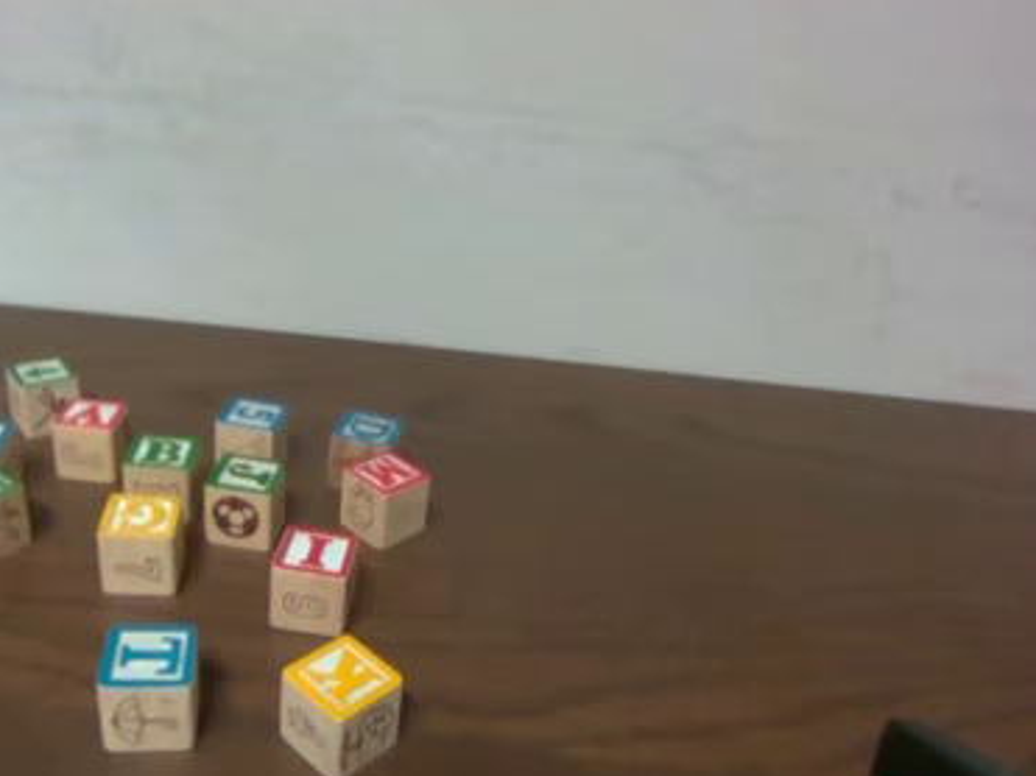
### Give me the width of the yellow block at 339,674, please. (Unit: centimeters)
~2.9 centimetres

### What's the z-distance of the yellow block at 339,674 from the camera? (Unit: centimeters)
~30.5 centimetres

